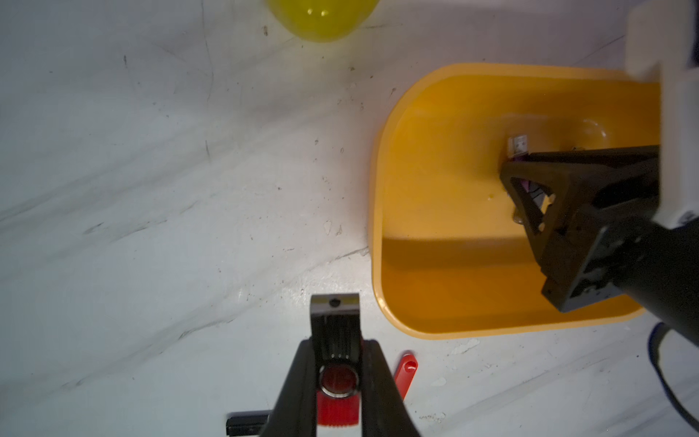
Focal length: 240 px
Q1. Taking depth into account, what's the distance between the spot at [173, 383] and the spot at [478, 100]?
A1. 34.7 centimetres

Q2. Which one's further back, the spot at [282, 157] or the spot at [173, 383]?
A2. the spot at [173, 383]

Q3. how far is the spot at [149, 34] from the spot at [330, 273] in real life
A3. 20.9 centimetres

